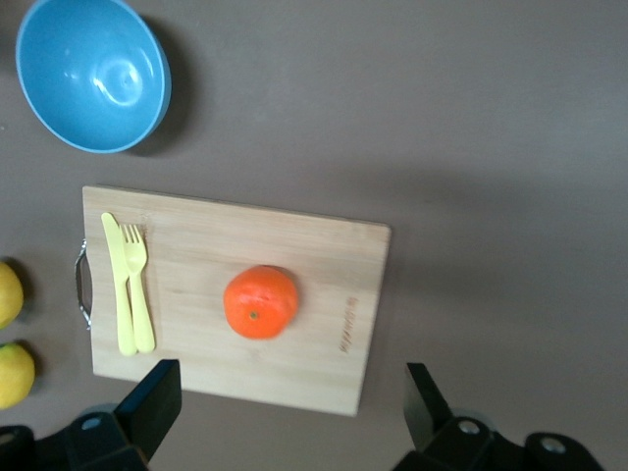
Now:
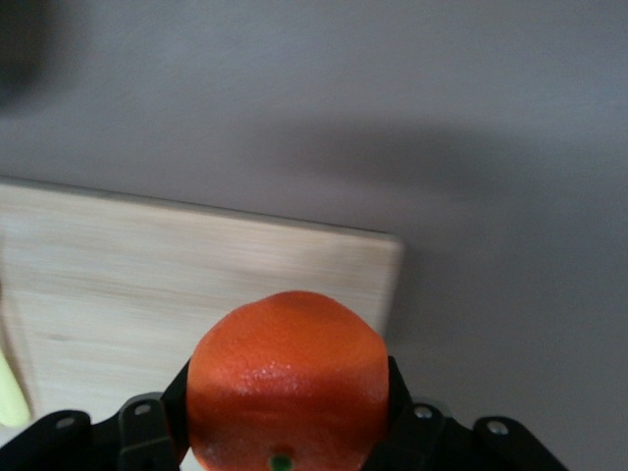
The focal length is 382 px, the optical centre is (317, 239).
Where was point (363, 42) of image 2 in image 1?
[365, 112]
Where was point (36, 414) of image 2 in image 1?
[158, 346]
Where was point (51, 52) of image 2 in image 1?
[191, 121]
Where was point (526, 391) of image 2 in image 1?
[482, 331]
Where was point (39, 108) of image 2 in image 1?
[181, 152]
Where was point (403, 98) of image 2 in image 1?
[389, 142]
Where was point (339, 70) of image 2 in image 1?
[351, 127]
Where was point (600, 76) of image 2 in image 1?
[503, 127]
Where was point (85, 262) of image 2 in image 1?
[200, 242]
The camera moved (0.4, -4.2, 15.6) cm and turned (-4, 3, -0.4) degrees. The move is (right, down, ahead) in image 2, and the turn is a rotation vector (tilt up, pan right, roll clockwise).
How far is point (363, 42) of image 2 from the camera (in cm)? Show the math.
Match in image 1: (365, 112)
Lens distortion: small
Without the rotation = (365, 112) rotated by (4, -3, 0.4) degrees = (347, 83)
Parallax in y = 83 - 42 = 41 px
Pixels from centre = 83 - 239 = -156 px
Depth = (focal length * move down - pixels from centre * move ahead) / parallax = (382 * (-4.2) - (-156) * 15.6) / 41 = (-1604.4 - (-2433.6)) / 41 = 829.2 / 41 = 20.2 cm
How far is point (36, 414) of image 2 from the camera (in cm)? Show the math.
Match in image 1: (158, 346)
Lens distortion: small
Without the rotation = (158, 346) rotated by (4, -3, 0.4) degrees = (136, 319)
Parallax in x = 136 - 36 = 100 px
Pixels from centre = 136 - 317 = -181 px
Depth = (focal length * move right - pixels from centre * move ahead) / parallax = (382 * 0.4 - (-181) * 15.6) / 100 = (152.8 - (-2823.6)) / 100 = 2976.4 / 100 = 29.8 cm
